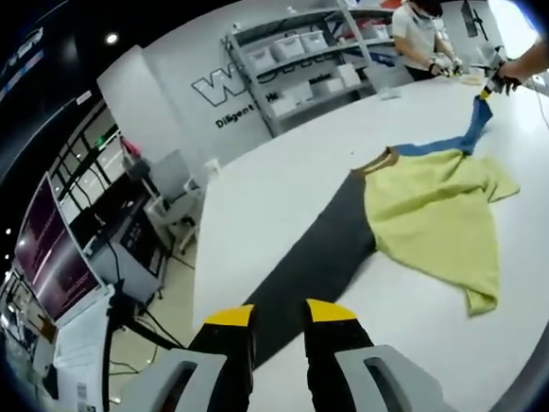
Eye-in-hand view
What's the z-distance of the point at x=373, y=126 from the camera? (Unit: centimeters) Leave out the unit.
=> 61.2
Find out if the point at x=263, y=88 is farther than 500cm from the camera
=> No
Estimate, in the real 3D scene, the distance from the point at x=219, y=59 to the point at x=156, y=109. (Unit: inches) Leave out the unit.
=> 40.1
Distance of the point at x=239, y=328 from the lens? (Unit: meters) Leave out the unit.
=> 0.076
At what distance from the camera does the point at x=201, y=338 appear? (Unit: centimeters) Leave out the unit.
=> 6.6
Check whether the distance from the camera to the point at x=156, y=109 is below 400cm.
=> Yes
